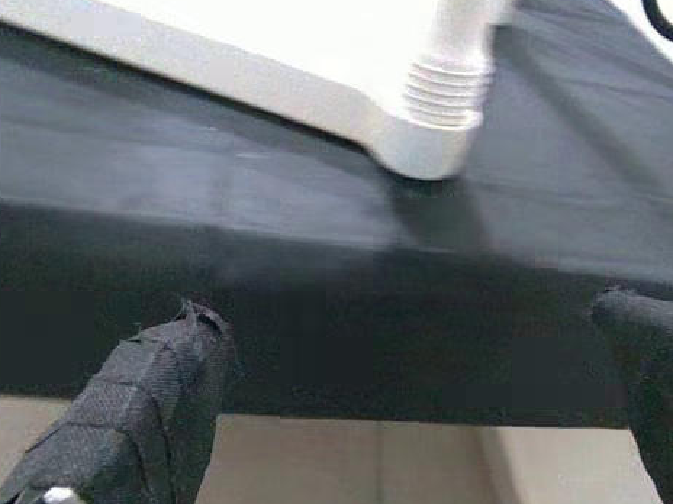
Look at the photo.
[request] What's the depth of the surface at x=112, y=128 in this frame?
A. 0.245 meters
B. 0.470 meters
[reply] A
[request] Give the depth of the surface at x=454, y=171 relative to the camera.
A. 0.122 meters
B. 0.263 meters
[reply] B
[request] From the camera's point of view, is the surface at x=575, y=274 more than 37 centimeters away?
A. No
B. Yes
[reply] A
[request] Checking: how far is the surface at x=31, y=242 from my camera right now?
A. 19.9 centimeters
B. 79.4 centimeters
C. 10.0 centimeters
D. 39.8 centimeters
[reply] A
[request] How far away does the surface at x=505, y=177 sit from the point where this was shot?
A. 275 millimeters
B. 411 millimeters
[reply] A
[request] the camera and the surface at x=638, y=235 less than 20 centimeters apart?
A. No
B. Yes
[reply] A
